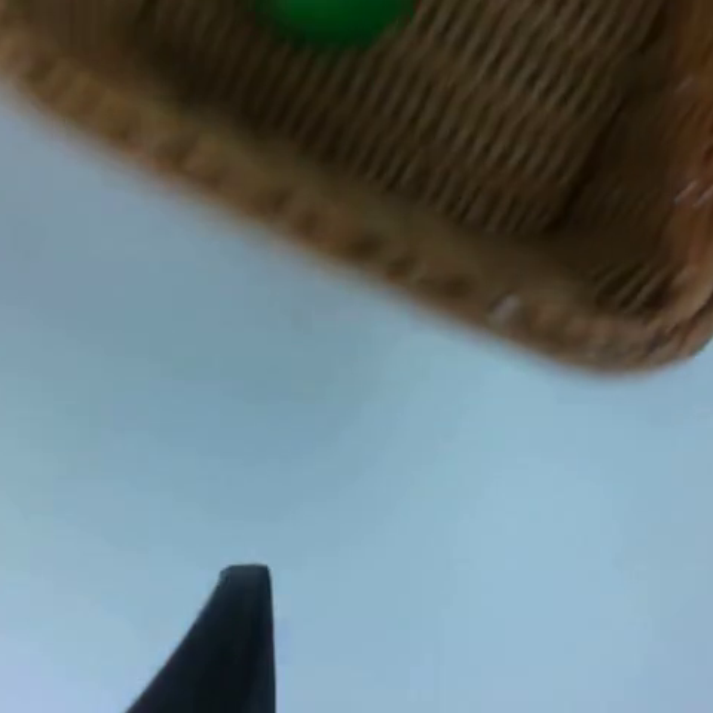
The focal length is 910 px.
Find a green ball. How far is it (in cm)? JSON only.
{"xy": [355, 25], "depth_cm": 25.0}
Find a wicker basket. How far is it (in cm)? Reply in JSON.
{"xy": [539, 164], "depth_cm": 26.5}
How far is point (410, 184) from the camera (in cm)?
26.2
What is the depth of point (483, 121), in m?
0.261
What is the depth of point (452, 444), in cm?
28.1
